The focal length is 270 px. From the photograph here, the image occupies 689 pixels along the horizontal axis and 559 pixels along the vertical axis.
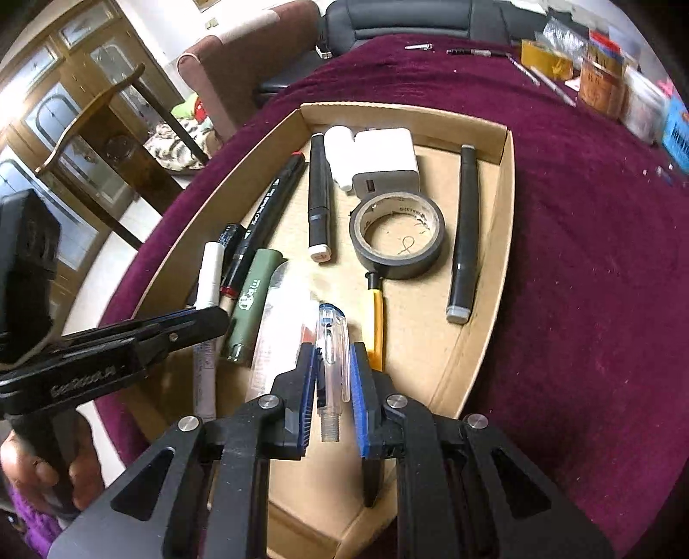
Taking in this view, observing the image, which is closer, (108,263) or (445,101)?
(445,101)

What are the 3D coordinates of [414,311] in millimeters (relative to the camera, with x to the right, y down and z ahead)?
(45, 16, 139)

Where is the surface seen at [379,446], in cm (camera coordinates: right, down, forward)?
(1.4, 4.6, 6.3)

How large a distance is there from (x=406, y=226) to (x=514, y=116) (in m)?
0.21

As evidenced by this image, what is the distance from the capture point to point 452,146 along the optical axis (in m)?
0.18

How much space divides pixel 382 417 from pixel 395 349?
63mm

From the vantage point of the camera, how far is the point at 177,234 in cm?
23.2

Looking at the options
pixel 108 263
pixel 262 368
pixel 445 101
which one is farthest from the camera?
pixel 108 263

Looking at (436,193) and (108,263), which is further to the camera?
(108,263)

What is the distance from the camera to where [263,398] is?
0.08 m

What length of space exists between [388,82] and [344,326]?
1.056 feet

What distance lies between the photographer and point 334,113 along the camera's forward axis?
21.1cm

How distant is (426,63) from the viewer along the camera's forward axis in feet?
0.93

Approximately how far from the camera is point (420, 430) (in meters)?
0.06

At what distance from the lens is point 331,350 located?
12.2cm

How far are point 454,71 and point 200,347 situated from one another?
439 mm

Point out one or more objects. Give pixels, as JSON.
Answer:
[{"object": "clear pen", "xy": [330, 357]}]

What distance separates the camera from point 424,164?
0.18m
